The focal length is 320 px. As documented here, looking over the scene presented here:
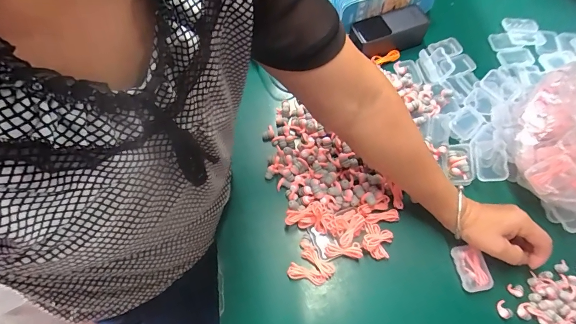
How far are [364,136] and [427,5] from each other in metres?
0.40

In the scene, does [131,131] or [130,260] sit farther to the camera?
[130,260]

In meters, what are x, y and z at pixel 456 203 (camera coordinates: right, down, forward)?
(0.206, 0.051, 0.398)

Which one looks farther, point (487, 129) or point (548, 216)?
point (487, 129)

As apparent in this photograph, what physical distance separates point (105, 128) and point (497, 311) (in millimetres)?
471

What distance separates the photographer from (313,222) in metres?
0.44

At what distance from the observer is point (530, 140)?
444mm

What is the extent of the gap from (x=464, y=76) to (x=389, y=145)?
1.012 feet

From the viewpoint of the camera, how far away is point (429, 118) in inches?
19.36

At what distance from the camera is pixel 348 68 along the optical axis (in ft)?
1.07

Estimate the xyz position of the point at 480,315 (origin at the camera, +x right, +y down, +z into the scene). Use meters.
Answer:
(0.239, 0.190, 0.402)

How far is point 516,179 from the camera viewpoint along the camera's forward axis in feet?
1.59

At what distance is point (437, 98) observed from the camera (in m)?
0.53

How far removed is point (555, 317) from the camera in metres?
0.39

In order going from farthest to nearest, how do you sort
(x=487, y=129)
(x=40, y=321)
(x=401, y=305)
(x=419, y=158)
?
(x=40, y=321) → (x=487, y=129) → (x=401, y=305) → (x=419, y=158)

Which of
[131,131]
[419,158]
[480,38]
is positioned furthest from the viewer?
[480,38]

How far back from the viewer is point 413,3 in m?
0.59

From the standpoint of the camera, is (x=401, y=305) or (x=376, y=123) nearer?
(x=376, y=123)

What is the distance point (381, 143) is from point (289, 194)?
156 mm

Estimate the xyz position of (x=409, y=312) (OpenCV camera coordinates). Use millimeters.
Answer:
(160, 197, 425)

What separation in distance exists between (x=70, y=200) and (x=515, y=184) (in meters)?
0.56

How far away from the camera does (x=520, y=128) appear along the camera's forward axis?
18.09 inches

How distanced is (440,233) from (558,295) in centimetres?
14.7
